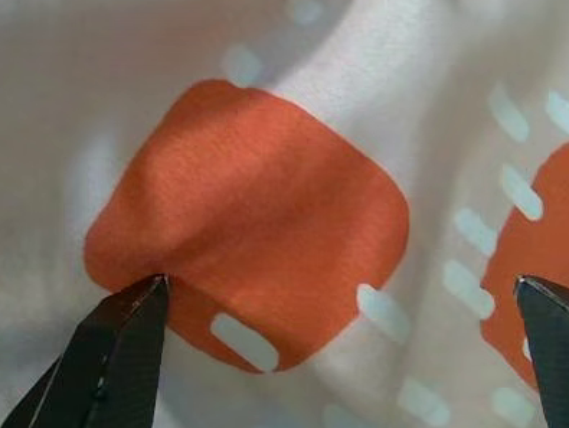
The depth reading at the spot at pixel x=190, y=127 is 103 millimeters.
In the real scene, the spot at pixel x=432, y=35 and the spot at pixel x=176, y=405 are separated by 86 millimeters, point to point.
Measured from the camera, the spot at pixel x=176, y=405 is 111 millimeters away.
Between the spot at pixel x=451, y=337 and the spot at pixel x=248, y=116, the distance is 64 millimeters.
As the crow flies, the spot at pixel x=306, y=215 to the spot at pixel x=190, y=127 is 27 millimeters.
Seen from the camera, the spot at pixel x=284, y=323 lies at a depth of 112 millimeters.
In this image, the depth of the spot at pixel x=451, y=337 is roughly 124 millimeters.
